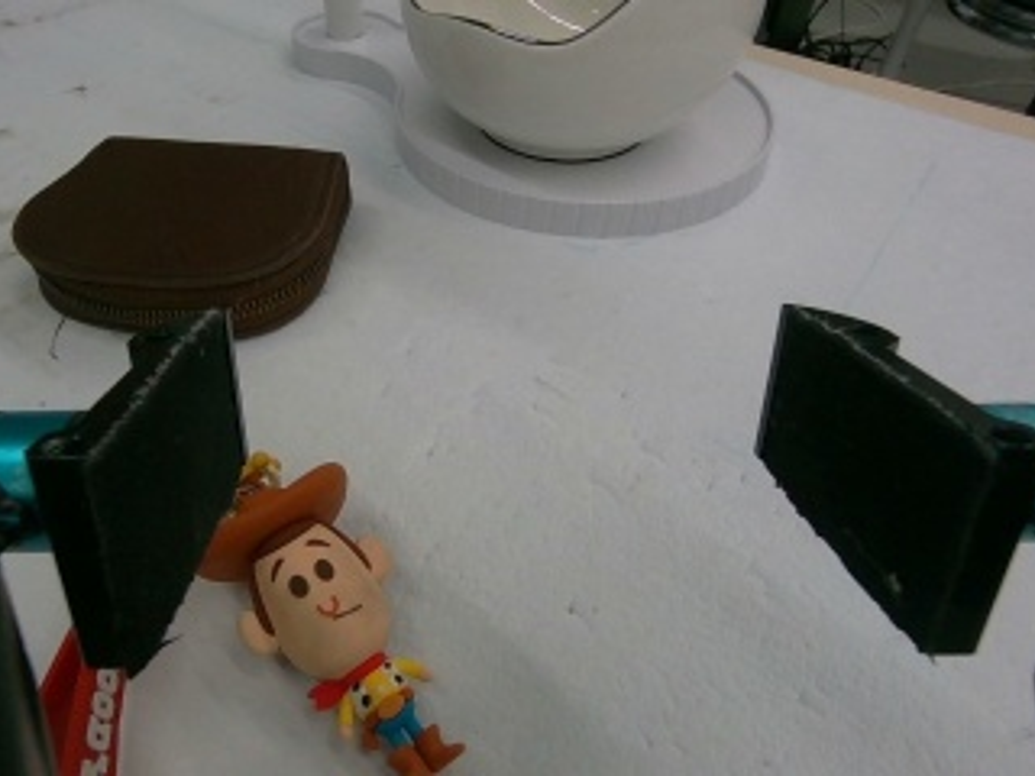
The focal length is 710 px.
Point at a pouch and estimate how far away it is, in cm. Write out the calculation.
Location: (182, 227)
Opposite edges: (14, 227), (334, 244)
Size in the image = √((334 - 14)² + (244 - 227)²) = 320 px
Actual size ≈ 10.6 cm
Distance = focal length × actual size / size in the image = 710 × 10.6 / 320 = 23.5 cm
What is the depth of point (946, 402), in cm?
7.7
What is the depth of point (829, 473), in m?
0.094
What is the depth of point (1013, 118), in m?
0.338
